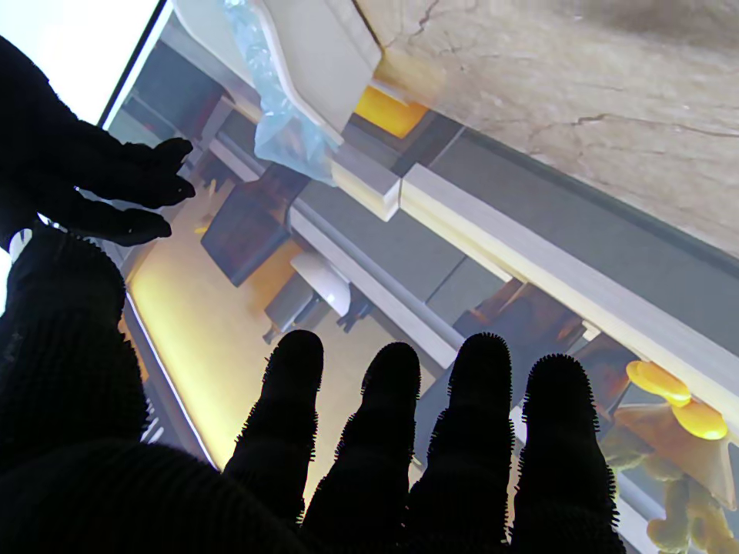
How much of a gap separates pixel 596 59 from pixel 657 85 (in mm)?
44

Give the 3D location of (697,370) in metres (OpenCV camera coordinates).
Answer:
(0.318, 0.091, 0.420)

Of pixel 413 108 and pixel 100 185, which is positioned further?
pixel 413 108

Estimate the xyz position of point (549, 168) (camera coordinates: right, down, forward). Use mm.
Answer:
(230, -139, 557)

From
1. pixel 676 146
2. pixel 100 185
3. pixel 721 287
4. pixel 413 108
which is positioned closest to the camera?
pixel 100 185

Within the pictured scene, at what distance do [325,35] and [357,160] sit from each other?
0.272 meters

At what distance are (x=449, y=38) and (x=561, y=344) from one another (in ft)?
1.120

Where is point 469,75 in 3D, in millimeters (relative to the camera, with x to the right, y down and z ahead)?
(109, -219, 472)

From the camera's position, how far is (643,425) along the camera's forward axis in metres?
0.420

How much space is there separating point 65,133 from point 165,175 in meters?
0.065

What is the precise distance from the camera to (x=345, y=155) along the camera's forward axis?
2.366ft

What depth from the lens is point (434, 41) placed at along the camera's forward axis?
1.487 feet

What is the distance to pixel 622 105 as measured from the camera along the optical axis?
33.8cm

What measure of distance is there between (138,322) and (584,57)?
0.857 metres

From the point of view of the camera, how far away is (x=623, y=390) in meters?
0.438

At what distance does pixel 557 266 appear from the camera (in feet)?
1.676

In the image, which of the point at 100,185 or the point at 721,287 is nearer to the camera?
the point at 100,185

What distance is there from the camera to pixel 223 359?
69.8 cm

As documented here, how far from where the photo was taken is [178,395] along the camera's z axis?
2.364 ft

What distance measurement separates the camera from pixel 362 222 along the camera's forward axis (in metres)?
0.662

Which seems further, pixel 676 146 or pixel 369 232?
pixel 369 232

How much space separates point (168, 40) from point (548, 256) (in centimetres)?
116.1

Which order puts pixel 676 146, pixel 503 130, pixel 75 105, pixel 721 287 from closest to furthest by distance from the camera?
1. pixel 676 146
2. pixel 721 287
3. pixel 503 130
4. pixel 75 105
